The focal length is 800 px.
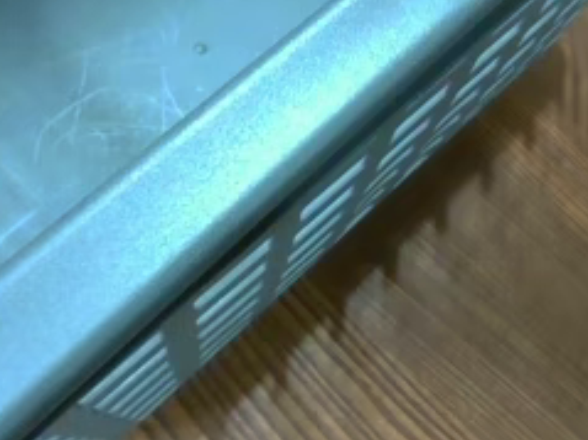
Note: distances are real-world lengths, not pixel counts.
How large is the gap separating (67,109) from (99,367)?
0.989 ft

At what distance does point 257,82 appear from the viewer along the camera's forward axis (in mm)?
106

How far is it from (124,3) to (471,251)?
0.20 meters

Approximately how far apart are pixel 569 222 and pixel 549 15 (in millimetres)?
154

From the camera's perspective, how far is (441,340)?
1.238 feet

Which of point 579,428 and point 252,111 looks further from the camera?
point 579,428

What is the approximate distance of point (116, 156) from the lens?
0.38 metres

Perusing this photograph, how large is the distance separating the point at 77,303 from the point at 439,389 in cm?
29.6

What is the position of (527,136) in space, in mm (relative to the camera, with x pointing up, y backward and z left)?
(46, -420, -127)

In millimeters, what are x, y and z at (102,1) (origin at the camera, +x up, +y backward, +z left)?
(103, -405, 86)

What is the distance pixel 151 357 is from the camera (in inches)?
8.71

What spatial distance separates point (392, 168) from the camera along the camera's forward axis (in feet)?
0.94

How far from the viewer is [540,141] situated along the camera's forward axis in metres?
0.42

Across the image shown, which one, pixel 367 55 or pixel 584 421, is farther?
pixel 584 421

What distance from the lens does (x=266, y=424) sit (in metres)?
0.36

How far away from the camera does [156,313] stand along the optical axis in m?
0.10

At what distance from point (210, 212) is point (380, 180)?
0.19m

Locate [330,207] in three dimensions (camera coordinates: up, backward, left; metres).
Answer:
(0.004, -0.241, -0.012)

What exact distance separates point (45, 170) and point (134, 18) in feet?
0.28

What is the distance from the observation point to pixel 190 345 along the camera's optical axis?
25.8cm

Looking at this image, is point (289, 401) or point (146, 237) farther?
point (289, 401)
